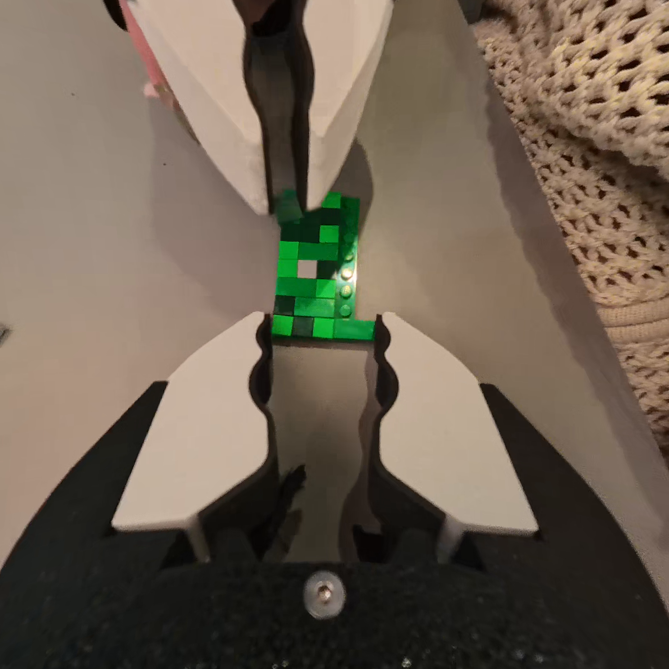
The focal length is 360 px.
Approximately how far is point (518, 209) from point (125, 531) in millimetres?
180

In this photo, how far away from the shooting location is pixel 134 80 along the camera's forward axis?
0.176 metres

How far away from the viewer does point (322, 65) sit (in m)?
0.095

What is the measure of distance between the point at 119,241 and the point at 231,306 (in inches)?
2.29

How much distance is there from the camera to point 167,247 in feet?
0.505

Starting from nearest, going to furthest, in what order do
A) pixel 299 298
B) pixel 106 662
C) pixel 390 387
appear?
pixel 106 662
pixel 390 387
pixel 299 298

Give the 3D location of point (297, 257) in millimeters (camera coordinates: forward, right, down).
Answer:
(148, -15, -31)

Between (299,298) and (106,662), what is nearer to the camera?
(106,662)

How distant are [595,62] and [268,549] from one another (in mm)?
196

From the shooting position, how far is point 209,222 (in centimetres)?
15.8

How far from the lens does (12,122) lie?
6.60 inches

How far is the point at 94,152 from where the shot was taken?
16.5 cm

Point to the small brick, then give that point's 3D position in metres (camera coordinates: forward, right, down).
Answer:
(288, 209), at (0.112, -0.014, -0.038)

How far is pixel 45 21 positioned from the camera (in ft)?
0.605

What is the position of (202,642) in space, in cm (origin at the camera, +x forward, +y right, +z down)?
(4.4, -1.6, 3.8)

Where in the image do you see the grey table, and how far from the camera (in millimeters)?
(28, 237), 153 millimeters

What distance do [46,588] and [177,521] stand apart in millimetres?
19

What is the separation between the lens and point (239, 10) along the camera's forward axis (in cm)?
13.9

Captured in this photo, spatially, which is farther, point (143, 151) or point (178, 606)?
point (143, 151)
